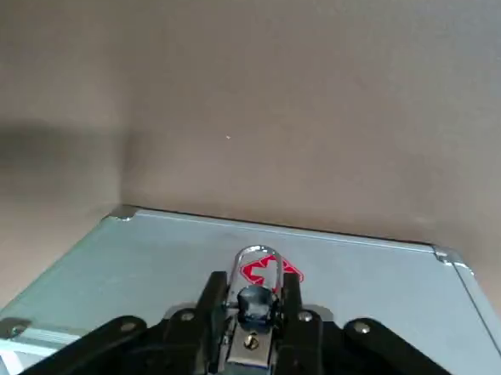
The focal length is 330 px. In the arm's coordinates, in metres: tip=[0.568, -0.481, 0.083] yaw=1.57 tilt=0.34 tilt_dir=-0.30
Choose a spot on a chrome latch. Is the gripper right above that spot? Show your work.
Chrome latch: at (251, 342)
Where the gripper would land: (256, 290)
Error right in the picture: about 0.003 m
Error up in the picture: about 0.005 m, after correcting for the viewing angle (in raw pixels, the point is below the landing spot)
Picture right, in the arm's axes = (cos(yaw), sin(yaw)) = (cos(1.57), sin(1.57)) = (0.001, 1.000)
Picture up, in the arm's axes = (-sin(yaw), cos(yaw)) = (-1.000, 0.001)
Move = error right * picture right + error up * picture up = 0.003 * (0.001, 1.000) + 0.005 * (-1.000, 0.001) = (-0.005, 0.003) m
Target = tip + move = (0.568, -0.481) + (-0.005, 0.003) = (0.563, -0.478) m
Length of the move = sqrt((-0.005)^2 + 0.003^2) = 0.006 m
Lined up (within 0.02 m)? 0.006 < 0.02, so yes
